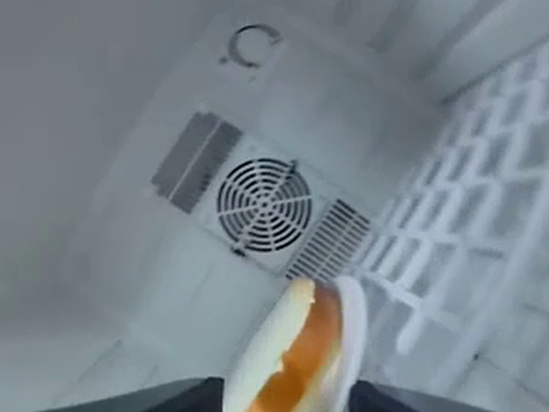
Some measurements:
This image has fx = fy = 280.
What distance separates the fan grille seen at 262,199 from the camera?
I'd say 23.2 cm.
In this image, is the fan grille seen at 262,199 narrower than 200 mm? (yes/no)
Yes.
